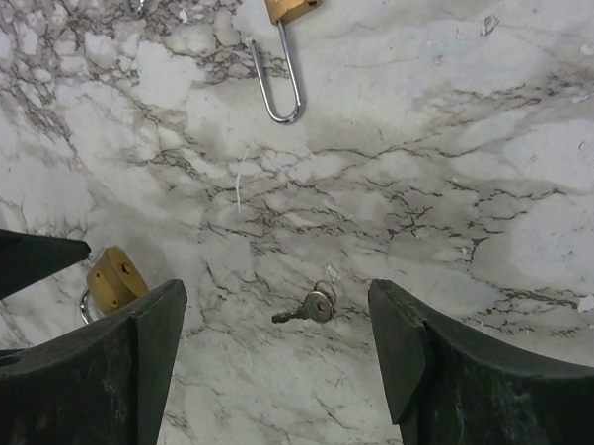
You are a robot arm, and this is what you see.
(1) With x increasing to the right across the image, is the x-coordinate of the brass padlock at column 116, row 283 greater than that of the key at column 316, row 308?
Solution: No
(2) To move the brass padlock at column 116, row 283 toward the middle of the image, do I slide it left or right?
Solution: Right
